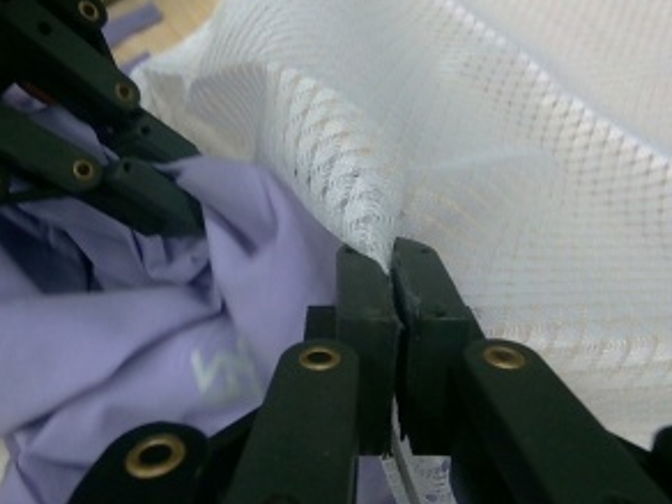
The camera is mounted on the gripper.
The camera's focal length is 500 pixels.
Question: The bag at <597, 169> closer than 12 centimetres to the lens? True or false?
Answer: false

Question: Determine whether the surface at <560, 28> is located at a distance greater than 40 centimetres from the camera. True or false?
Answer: false

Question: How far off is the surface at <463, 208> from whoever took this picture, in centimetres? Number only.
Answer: 21.1

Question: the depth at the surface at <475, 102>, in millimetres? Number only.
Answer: 240

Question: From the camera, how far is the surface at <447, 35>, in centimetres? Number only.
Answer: 25.5

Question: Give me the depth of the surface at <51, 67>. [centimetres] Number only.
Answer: 13.4

